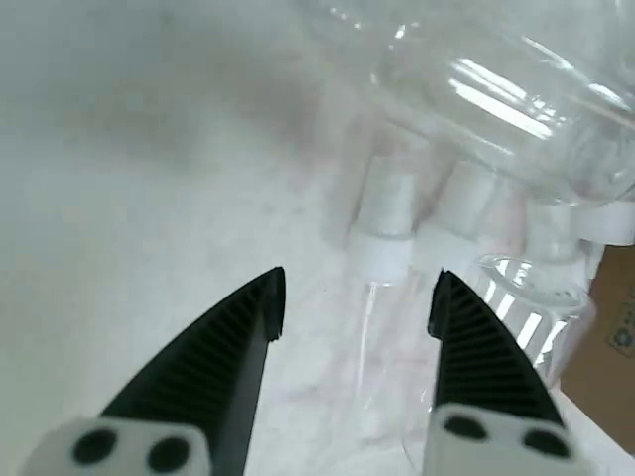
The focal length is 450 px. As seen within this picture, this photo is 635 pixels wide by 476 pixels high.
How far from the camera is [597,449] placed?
23.3 centimetres

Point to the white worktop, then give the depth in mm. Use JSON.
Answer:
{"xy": [119, 178], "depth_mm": 152}

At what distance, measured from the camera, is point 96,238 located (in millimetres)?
156

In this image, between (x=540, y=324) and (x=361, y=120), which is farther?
(x=540, y=324)

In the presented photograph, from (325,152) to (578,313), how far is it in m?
0.14

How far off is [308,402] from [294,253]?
0.07 meters

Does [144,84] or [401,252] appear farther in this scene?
[401,252]

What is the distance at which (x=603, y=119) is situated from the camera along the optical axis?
0.18 metres

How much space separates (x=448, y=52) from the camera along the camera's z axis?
6.32 inches

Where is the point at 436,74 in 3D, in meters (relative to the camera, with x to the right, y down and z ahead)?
(0.040, -0.060, 0.164)

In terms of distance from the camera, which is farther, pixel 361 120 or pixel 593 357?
pixel 593 357

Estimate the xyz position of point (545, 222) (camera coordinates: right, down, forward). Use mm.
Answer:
(91, -7, 188)

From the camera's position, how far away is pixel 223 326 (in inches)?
4.23

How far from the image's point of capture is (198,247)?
16.3 centimetres

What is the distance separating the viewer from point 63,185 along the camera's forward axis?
0.15 meters

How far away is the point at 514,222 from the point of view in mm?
184

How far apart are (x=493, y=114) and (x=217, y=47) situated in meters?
0.10

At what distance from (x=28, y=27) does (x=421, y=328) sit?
6.89 inches
